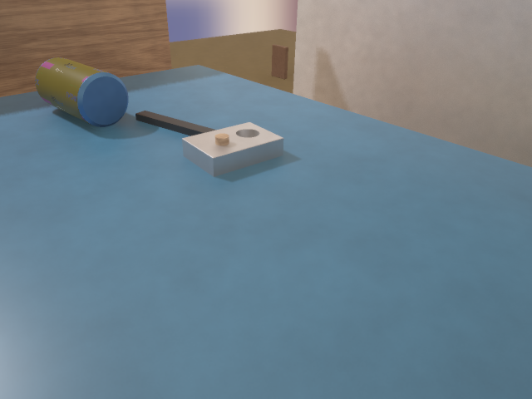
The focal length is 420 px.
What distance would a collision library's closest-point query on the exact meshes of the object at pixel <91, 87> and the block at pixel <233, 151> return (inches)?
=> 5.3
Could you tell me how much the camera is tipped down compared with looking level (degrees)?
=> 30
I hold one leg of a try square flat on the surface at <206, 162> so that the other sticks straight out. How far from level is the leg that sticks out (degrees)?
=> 0
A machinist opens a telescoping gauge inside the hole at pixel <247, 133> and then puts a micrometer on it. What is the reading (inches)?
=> 1.0
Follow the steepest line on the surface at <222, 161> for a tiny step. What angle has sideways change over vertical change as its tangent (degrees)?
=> 0
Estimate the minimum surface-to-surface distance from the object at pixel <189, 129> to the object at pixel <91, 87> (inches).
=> 0.5
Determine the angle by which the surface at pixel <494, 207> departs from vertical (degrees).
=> 90
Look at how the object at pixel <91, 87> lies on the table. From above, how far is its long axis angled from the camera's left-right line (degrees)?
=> 42
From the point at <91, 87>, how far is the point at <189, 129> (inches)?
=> 4.8
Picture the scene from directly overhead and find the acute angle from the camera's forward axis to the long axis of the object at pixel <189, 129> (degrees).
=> 57
